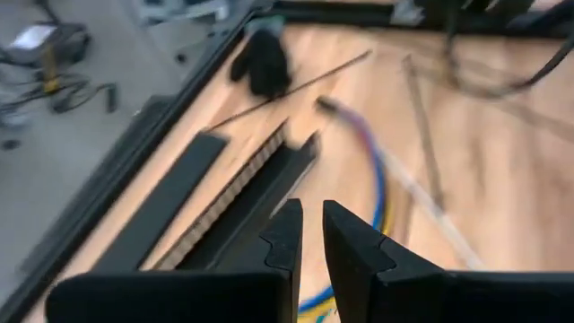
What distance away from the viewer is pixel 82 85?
2.23 m

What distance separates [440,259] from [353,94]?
0.27 meters

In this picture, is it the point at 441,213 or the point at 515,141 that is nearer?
the point at 441,213

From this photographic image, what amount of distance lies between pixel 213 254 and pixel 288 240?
280mm

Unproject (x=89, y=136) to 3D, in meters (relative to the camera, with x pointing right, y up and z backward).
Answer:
(-1.295, 0.181, -1.861)

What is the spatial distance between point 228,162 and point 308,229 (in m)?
0.15

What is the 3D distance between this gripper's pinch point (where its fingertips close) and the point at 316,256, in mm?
217

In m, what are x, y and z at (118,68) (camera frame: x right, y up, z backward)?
(-1.380, 0.778, -2.329)

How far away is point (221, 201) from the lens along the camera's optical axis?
0.33 meters

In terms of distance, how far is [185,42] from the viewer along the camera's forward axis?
2373 millimetres

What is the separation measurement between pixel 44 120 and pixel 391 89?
2.47m

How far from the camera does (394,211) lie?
0.33 m

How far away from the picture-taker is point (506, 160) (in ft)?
1.15

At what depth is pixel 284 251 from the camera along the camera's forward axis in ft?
0.22

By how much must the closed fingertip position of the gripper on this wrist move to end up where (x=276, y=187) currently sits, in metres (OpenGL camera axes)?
(-0.026, -0.010, -0.256)

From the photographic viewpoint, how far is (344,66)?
0.50 meters

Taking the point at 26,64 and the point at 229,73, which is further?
the point at 26,64

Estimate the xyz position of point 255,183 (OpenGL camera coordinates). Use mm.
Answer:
(-44, -24, -372)

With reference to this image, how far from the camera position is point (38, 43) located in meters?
2.40

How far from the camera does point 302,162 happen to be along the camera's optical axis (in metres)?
0.38

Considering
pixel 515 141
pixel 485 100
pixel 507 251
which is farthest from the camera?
pixel 485 100

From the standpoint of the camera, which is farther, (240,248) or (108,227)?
(108,227)

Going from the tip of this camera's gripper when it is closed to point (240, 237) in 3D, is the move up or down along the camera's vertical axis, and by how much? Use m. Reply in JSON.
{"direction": "down", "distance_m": 0.064}

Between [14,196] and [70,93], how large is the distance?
3.027ft

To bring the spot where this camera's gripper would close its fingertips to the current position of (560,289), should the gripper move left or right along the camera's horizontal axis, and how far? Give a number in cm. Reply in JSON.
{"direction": "right", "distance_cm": 2.3}

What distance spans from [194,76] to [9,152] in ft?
7.00

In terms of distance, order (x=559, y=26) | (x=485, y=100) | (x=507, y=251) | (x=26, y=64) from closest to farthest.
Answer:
(x=507, y=251) → (x=485, y=100) → (x=559, y=26) → (x=26, y=64)
